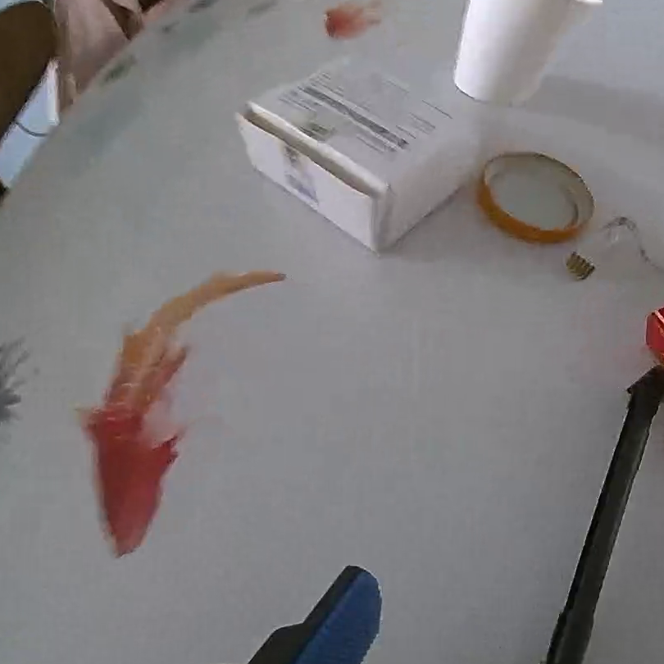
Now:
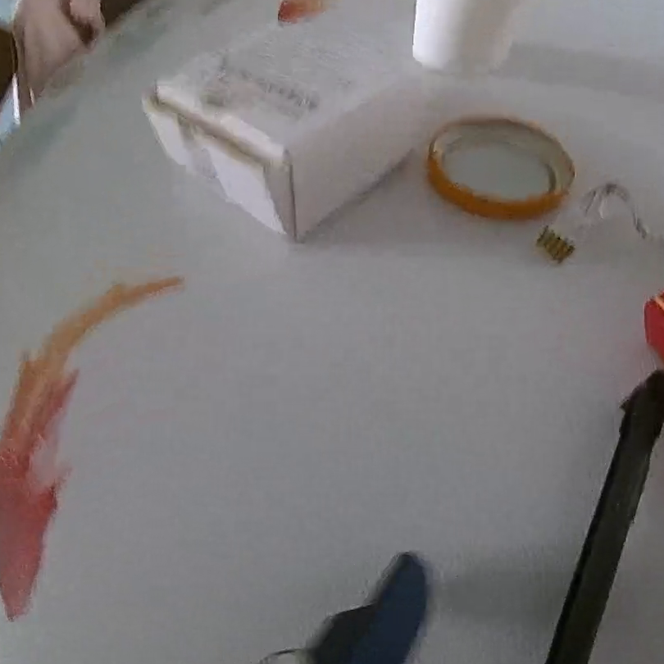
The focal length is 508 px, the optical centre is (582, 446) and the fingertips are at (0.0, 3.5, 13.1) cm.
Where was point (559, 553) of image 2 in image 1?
[582, 499]
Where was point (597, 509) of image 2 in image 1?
[610, 467]
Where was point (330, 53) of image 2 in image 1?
[408, 96]
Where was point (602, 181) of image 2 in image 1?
[616, 215]
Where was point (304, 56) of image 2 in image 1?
[386, 95]
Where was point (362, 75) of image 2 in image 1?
[438, 120]
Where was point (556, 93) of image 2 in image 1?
[576, 126]
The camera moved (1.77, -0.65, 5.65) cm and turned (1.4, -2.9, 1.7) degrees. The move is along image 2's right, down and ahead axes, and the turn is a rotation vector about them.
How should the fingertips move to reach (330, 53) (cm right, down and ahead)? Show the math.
Same point in image 1: (408, 96)
Lens distortion: too large to triangulate
Depth by eye ≈ 12.0 cm
Right of the camera ≈ -8.8 cm
Down from the camera ≈ -13.7 cm
Offset = (right, down, depth) - fingertips = (-8.8, -13.7, 12.0) - (0.0, 3.5, 13.1) = (-8.8, -17.2, -1.1) cm
Is that point where the fingertips would close? no
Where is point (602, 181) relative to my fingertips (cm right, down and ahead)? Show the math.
Same point in image 1: (616, 215)
Lens distortion: too large to triangulate
Depth by eye ≈ 19.8 cm
Right of the camera ≈ 0.9 cm
Down from the camera ≈ -11.5 cm
Offset = (right, down, depth) - fingertips = (0.9, -11.5, 19.8) - (0.0, 3.5, 13.1) = (0.9, -15.0, 6.7) cm
Is that point where the fingertips would close? no
